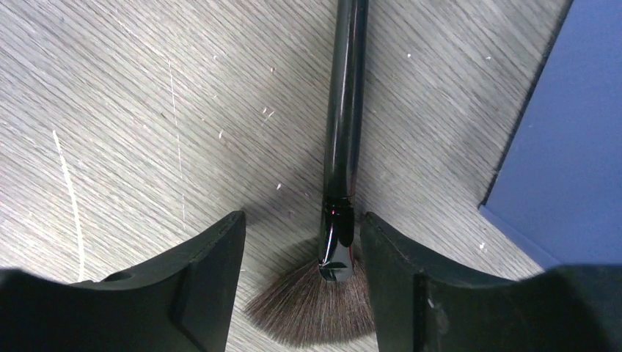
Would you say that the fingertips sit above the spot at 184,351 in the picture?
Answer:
yes
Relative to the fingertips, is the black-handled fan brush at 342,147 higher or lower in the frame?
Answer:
higher
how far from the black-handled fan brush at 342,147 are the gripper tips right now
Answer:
41 mm
